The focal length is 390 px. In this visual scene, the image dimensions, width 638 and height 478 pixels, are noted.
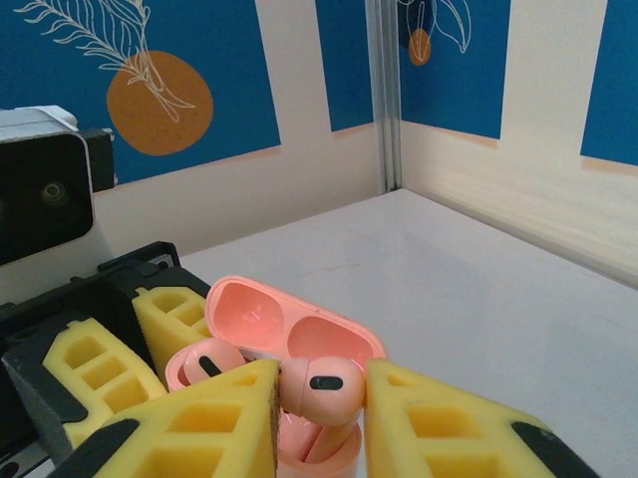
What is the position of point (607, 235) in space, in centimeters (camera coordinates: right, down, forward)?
(36.0, -0.2, 47.7)

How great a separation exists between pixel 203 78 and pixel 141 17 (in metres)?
0.119

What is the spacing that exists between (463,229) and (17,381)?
598 mm

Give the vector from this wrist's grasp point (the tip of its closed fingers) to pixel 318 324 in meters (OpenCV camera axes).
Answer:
(-0.001, -0.011, 0.010)

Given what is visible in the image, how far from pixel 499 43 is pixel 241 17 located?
1.309 feet

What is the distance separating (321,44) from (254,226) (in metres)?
0.362

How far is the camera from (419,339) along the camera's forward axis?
0.416 metres

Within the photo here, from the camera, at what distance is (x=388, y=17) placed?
0.712 m

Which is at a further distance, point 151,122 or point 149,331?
point 151,122

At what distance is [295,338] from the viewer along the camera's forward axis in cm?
10.8

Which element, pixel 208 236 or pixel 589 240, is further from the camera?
pixel 208 236

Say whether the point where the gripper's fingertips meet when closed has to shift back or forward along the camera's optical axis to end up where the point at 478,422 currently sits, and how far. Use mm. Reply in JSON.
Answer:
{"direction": "back", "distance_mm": 30}

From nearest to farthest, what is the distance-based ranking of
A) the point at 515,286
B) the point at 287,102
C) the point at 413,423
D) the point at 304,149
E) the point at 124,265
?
the point at 413,423, the point at 124,265, the point at 515,286, the point at 287,102, the point at 304,149

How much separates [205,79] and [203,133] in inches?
3.52

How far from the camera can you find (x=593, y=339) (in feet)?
1.255

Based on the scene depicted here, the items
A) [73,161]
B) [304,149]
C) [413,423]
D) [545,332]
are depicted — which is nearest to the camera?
[413,423]

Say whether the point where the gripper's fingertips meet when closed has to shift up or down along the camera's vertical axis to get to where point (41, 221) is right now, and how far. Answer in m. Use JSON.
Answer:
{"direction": "up", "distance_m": 0.039}

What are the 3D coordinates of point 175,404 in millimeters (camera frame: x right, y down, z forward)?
(-25, 30, 69)

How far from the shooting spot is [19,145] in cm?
11.3

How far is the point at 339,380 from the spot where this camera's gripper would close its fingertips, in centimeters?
1.2

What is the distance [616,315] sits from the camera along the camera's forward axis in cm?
40.7

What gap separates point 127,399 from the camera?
110 mm

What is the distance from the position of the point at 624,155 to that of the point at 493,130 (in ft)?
0.611

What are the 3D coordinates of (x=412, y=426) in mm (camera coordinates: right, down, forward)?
(16, 31, 63)

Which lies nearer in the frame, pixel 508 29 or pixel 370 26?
pixel 508 29

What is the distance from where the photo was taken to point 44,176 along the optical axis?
0.122m

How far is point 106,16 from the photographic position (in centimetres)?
55.9
